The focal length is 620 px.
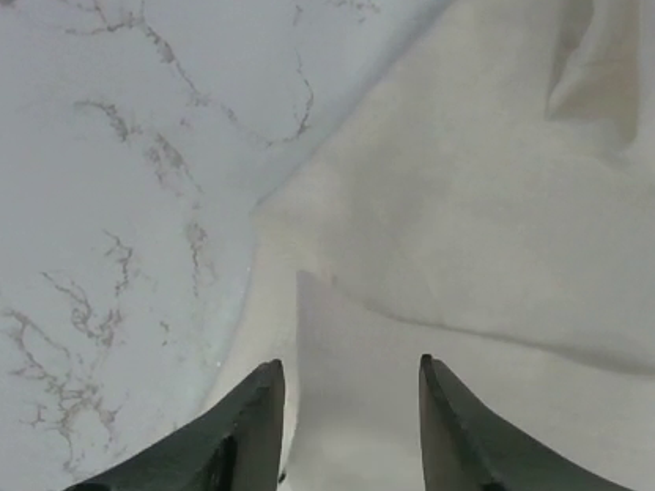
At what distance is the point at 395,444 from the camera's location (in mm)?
217

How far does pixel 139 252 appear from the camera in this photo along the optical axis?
0.216 meters

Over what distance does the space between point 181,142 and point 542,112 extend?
118 mm

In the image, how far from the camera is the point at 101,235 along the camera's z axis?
0.711 feet

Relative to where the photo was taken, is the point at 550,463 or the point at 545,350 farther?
the point at 545,350

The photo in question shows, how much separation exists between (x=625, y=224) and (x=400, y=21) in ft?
0.322

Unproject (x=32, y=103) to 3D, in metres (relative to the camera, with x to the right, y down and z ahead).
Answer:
(-0.098, -0.047, 0.212)

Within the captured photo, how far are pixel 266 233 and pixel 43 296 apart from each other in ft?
0.277

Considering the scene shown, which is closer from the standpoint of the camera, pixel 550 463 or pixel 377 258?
pixel 550 463

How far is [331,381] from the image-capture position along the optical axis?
215mm

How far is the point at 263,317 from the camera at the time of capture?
0.214 m

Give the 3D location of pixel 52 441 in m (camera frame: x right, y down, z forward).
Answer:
(-0.104, 0.074, 0.230)

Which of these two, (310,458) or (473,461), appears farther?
(310,458)

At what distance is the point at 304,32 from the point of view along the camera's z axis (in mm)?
201

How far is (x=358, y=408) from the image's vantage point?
0.710 ft

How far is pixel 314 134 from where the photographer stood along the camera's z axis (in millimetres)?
205

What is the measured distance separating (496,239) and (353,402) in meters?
0.075

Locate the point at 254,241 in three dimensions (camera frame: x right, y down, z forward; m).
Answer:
(-0.025, -0.001, 0.212)

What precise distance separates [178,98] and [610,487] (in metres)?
0.176

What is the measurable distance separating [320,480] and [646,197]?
0.150m

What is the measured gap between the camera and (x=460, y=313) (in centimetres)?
20.9
